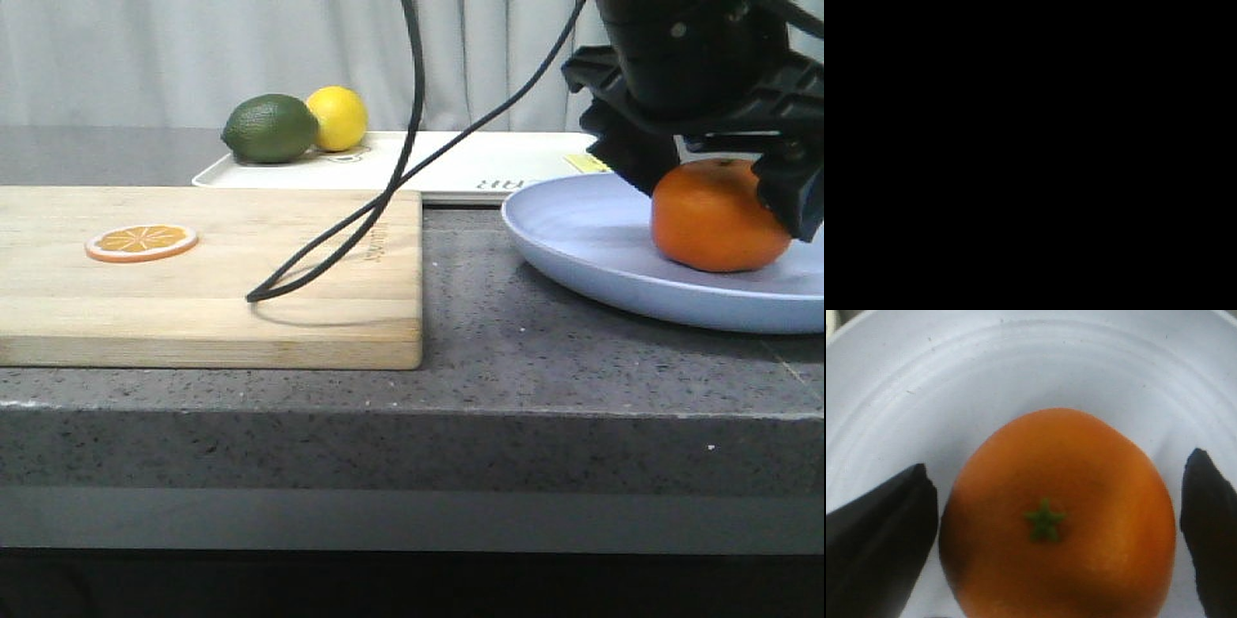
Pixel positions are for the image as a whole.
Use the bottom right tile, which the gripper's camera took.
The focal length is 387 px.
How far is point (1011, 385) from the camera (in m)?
0.172
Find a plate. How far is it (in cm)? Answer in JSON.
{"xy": [1076, 349], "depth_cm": 17.3}
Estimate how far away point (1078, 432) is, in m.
0.115
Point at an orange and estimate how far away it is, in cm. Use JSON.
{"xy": [1056, 515], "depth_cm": 10.1}
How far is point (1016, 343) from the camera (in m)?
0.174
